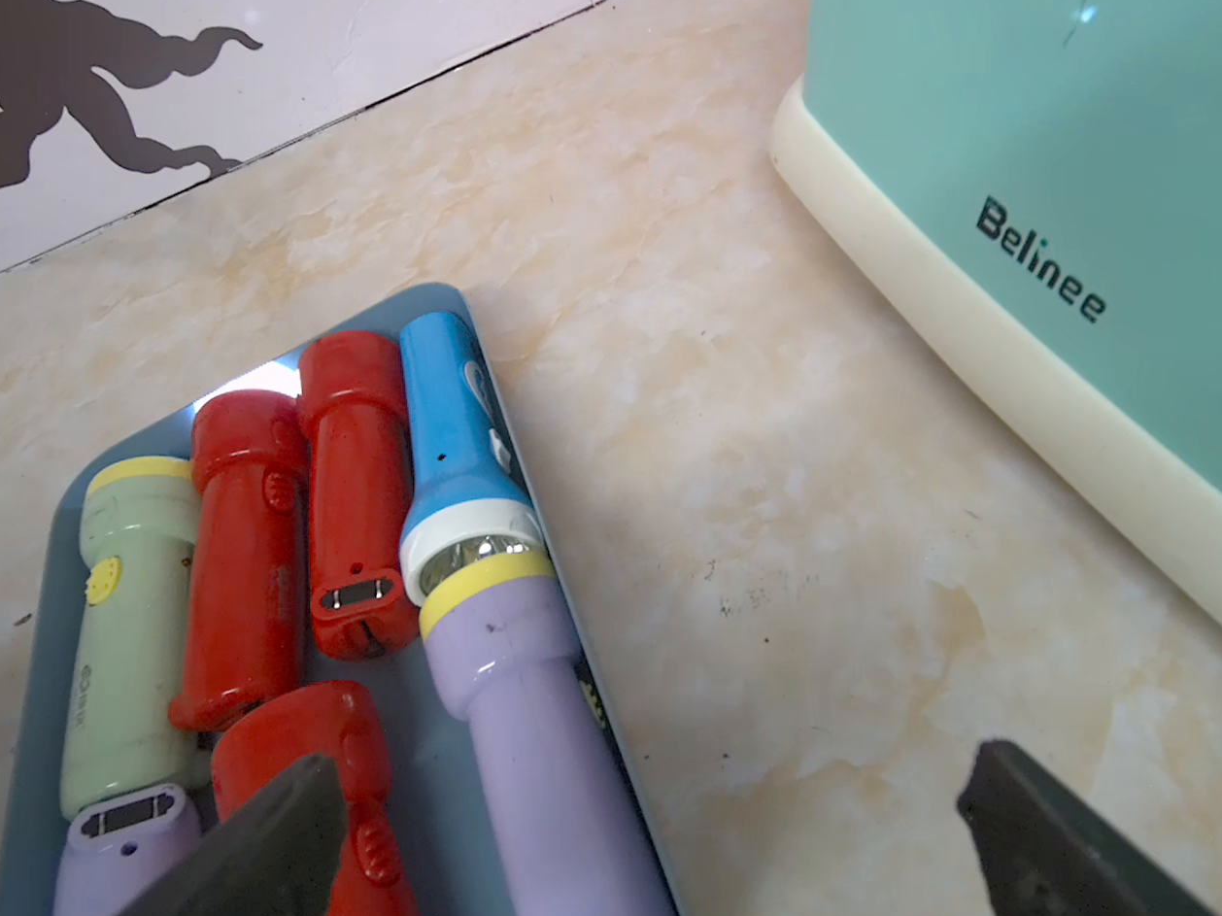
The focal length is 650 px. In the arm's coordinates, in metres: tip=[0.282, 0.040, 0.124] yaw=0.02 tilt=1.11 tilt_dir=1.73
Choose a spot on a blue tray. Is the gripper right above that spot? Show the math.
Blue tray: at (437, 808)
Going straight down, the gripper lands at: (771, 857)
Offset right in the picture ≈ -0.109 m
Offset up in the picture ≈ 0.014 m
Picture right, in the arm's axes = (cos(yaw), sin(yaw)) = (cos(0.02), sin(0.02)) = (1.000, 0.020)
Picture up, in the arm's axes = (-sin(yaw), cos(yaw)) = (-0.020, 1.000)
Move = offset right × picture right + offset up × picture up = -0.109 × (1.000, 0.020) + 0.014 × (-0.020, 1.000) = (-0.109, 0.012) m
Target = tip + move = (0.282, 0.040) + (-0.109, 0.012) = (0.173, 0.052) m
Distance to move = √((-0.109)² + 0.012²) = 0.110 m
Lined up (within 0.02 m)? 0.110 ≥ 0.02, so no
